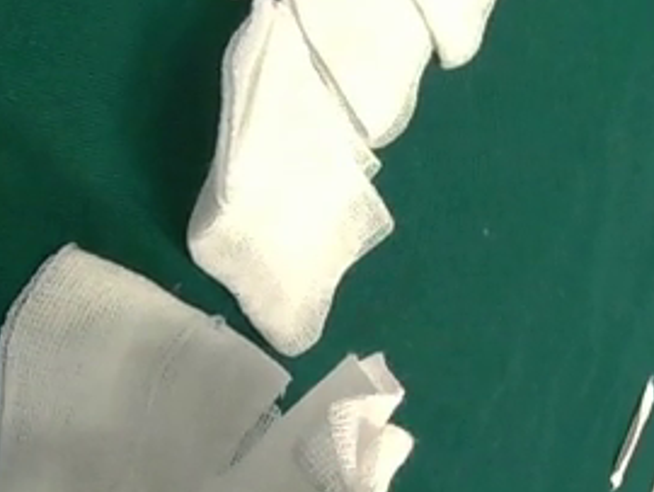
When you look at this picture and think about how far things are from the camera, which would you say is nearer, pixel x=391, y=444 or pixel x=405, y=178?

Pixel x=391, y=444, by the look of it.

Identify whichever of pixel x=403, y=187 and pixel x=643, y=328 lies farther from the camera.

Pixel x=643, y=328 is deeper.

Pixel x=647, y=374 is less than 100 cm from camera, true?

Yes

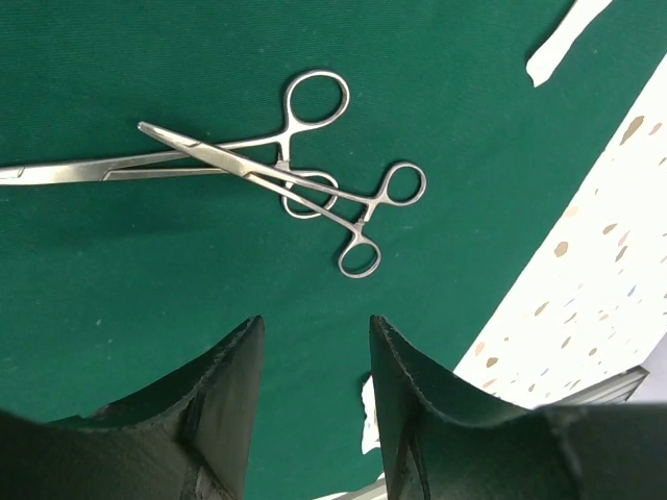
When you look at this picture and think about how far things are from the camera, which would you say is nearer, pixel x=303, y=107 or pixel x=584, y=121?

Pixel x=303, y=107, by the look of it.

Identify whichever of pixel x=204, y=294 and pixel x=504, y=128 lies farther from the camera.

Pixel x=504, y=128 is deeper.

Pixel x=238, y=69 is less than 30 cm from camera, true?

Yes

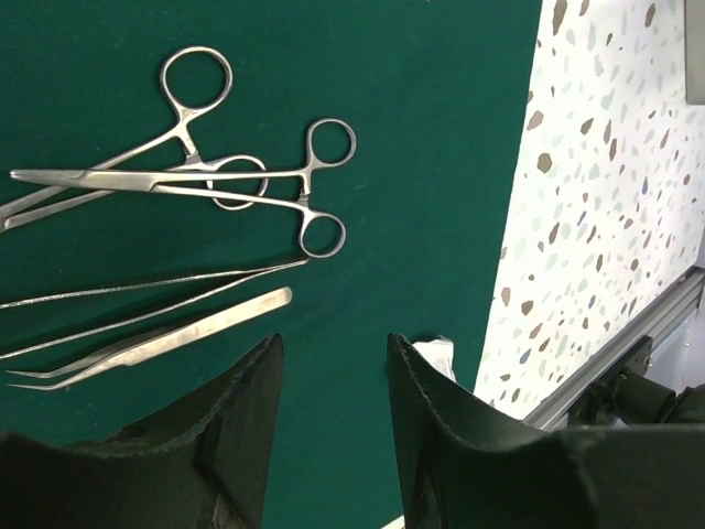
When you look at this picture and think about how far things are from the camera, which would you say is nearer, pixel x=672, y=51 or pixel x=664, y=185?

Pixel x=672, y=51, by the look of it.

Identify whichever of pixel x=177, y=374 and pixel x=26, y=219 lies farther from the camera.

Pixel x=177, y=374 is deeper.

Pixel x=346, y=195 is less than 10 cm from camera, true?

No

